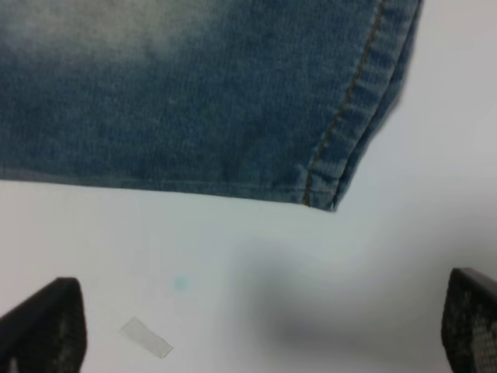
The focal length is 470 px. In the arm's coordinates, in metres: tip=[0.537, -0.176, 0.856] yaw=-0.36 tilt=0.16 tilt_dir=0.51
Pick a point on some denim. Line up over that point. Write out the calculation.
Denim: pixel (244, 99)
Where the gripper would land: (231, 185)
Error right in the image ≈ 0.007 m
Error up in the image ≈ 0.043 m
Image right, in the arm's axes = (cos(yaw), sin(yaw)) = (cos(-0.36), sin(-0.36)) = (0.936, -0.352)
Image up, in the arm's axes = (-sin(yaw), cos(yaw)) = (0.352, 0.936)
Move = error right × image right + error up × image up = 0.007 × (0.936, -0.352) + 0.043 × (0.352, 0.936) = (0.022, 0.038) m
Goal = tip + move = (0.537, -0.176) + (0.022, 0.038) = (0.559, -0.138) m
Distance to move = √(0.022² + 0.038²) = 0.044 m
Lined up already (within 0.02 m)? 0.044 ≥ 0.02, so no
